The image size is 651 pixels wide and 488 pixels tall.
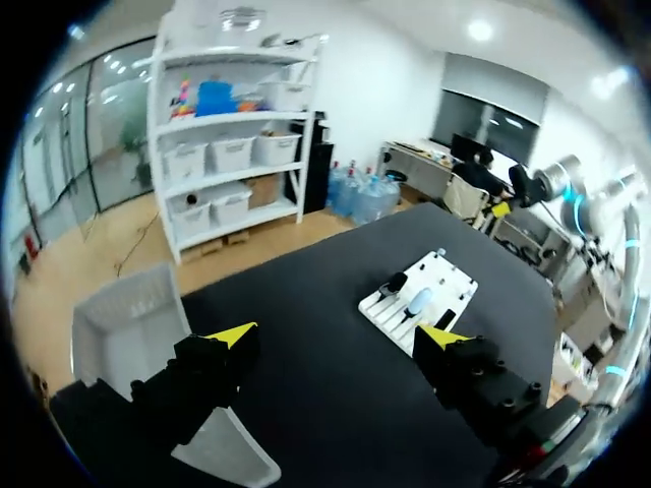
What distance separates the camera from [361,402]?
233mm

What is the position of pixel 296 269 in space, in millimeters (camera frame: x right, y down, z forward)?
(-78, 43, 422)

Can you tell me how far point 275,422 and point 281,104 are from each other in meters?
1.604

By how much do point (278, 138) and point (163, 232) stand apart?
1.418m

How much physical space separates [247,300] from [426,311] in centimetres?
32.9

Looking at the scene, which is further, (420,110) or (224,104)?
(420,110)

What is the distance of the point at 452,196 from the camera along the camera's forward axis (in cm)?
178.5

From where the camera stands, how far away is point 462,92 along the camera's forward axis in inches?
79.85

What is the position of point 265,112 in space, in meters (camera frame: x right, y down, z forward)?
(-0.463, -0.905, 1.165)

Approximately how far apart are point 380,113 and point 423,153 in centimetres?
74.6

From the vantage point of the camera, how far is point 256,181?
5.339ft

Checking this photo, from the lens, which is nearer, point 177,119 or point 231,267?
point 177,119

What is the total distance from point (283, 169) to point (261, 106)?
531 millimetres

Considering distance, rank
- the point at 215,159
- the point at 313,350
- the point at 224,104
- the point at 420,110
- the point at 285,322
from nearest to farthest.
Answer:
the point at 313,350, the point at 285,322, the point at 224,104, the point at 215,159, the point at 420,110

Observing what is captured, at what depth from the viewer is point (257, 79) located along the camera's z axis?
1.230m

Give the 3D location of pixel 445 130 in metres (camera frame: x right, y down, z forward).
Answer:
(1.635, -1.759, 2.547)

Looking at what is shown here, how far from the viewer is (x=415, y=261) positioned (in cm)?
50.4

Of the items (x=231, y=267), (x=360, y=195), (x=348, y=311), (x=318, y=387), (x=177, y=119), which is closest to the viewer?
(x=318, y=387)

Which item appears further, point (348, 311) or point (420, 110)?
point (420, 110)

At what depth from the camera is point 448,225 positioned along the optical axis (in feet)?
2.360

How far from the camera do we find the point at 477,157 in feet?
5.157

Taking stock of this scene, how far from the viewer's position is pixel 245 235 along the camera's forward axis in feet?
5.363

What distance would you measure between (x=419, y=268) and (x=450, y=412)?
1.065ft
